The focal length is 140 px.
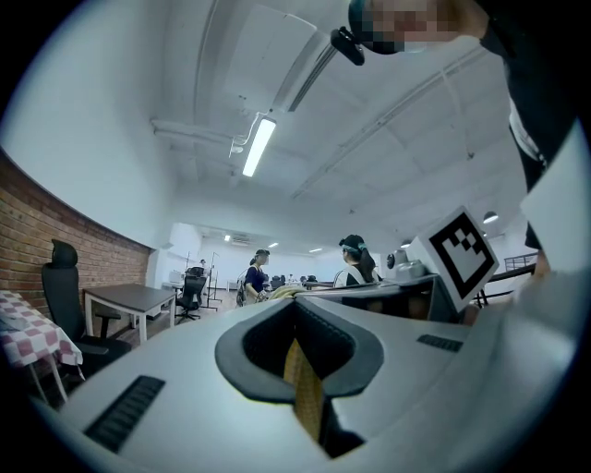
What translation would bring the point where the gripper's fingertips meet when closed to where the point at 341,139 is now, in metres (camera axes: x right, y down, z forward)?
(0.798, -1.620, 1.898)

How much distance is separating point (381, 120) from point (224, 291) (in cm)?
654.1

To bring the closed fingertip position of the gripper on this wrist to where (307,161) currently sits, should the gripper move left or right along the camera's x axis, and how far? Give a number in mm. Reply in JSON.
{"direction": "right", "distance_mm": 287}

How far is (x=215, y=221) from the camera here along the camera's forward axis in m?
2.755

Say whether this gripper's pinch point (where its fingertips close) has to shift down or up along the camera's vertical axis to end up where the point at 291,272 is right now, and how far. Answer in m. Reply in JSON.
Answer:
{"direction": "down", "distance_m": 1.550}

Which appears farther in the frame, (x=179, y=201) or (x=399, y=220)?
(x=399, y=220)

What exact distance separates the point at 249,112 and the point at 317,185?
2484 mm

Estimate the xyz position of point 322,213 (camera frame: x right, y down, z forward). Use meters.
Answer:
(0.921, -0.581, 4.240)

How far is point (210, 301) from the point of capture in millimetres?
3832

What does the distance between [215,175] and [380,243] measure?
5751mm

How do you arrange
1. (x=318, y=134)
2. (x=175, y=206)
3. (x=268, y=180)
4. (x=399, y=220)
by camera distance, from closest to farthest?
1. (x=318, y=134)
2. (x=175, y=206)
3. (x=268, y=180)
4. (x=399, y=220)

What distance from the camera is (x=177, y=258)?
3157 millimetres

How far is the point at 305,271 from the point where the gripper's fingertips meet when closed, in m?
5.934

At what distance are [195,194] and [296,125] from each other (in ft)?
8.095

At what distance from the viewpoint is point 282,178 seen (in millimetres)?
3114

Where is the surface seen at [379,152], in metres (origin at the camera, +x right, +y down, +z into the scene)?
(1.683, -1.562, 2.256)

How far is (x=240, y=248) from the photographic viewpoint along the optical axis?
17.934 ft

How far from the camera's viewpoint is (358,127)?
173.7 centimetres

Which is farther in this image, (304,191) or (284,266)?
(284,266)

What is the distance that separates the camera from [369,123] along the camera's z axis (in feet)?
5.333

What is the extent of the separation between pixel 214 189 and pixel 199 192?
356 mm

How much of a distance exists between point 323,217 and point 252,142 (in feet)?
9.972

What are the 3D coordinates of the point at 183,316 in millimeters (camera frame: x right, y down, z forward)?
(-2171, 1665, 2085)

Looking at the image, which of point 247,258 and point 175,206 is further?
point 247,258

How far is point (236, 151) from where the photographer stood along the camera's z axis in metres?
1.652

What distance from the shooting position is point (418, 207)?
360.3 centimetres

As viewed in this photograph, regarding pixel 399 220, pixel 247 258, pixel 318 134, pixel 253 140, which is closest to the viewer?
pixel 253 140
